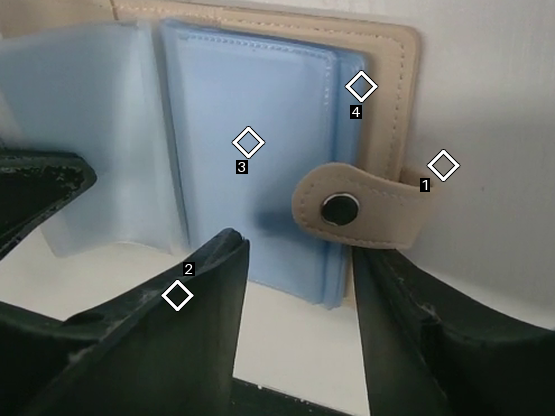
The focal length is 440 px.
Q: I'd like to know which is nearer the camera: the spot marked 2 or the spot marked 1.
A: spot marked 2
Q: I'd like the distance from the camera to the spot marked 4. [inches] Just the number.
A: 4.7
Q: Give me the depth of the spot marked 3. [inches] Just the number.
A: 5.7
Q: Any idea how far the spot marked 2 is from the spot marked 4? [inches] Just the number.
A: 2.9
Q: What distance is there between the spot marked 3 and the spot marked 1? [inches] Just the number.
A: 2.4
